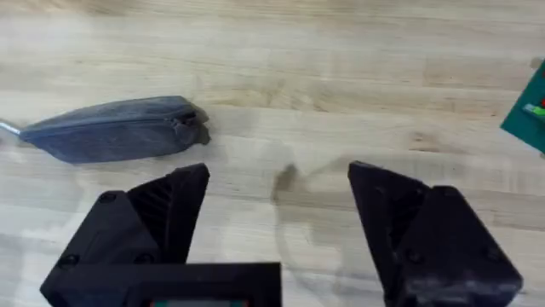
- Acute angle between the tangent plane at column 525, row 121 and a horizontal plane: 3 degrees
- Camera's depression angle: 81 degrees
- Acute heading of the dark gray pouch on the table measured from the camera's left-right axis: 10 degrees
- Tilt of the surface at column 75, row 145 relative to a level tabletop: 63 degrees
